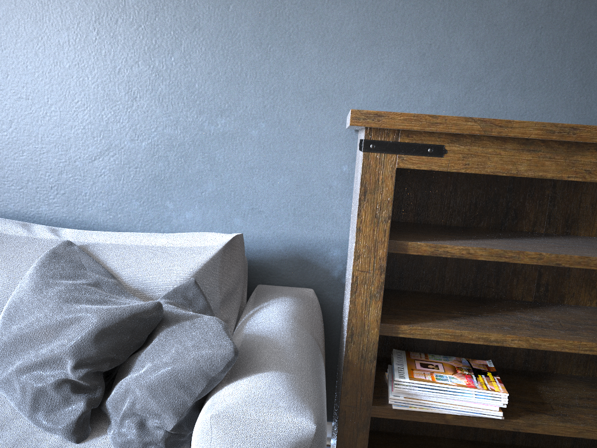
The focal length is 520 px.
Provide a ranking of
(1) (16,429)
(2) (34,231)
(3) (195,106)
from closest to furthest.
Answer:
(1) (16,429)
(2) (34,231)
(3) (195,106)

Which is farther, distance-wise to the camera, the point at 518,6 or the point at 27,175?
the point at 27,175

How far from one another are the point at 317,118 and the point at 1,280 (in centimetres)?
106

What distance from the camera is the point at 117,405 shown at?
1.13 meters

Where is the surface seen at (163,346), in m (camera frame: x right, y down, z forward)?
(-0.30, 0.25, 1.14)

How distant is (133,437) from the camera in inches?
42.5

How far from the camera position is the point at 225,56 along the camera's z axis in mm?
1689

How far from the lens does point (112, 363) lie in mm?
1167

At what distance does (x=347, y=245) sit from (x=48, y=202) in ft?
3.48

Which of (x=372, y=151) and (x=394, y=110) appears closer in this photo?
(x=372, y=151)

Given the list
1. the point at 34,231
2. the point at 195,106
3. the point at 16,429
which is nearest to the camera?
the point at 16,429

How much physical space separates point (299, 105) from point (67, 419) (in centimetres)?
112

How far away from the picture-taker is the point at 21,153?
1.80 meters

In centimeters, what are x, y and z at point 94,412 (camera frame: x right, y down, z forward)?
(-49, 43, 123)

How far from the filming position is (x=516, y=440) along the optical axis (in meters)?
1.81

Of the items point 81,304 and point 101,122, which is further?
point 101,122

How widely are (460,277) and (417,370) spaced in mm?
377

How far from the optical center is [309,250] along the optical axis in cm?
178

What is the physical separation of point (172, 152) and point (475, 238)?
3.33 ft

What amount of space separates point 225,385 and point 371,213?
1.81ft

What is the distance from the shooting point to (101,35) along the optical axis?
171 centimetres

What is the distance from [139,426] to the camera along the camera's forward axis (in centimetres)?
109

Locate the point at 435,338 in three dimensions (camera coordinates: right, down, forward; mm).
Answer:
(372, 286, 1400)
